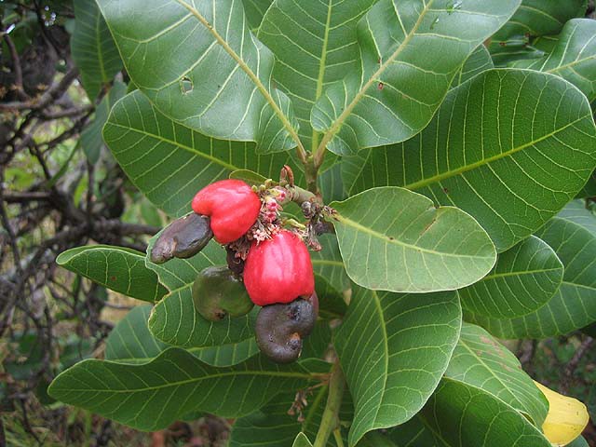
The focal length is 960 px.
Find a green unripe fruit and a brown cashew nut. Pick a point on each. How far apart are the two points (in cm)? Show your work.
Green unripe fruit: pixel (220, 294), depth ≈ 50.9 cm
Brown cashew nut: pixel (286, 328), depth ≈ 47.2 cm
Difference in the image plane ≈ 3.8 cm
Depth difference = 50.9 − 47.2 = 3.7 cm
Straight-line distance = √(difference in the image plane² + depth difference²) = √(3.8² + 3.7²) = 5.3 cm
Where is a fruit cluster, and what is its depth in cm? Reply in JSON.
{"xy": [250, 263], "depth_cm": 47.9}
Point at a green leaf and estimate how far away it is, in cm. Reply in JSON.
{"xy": [173, 388], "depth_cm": 61.5}
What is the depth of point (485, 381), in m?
0.528
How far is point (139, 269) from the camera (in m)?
0.548
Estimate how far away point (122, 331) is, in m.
0.702
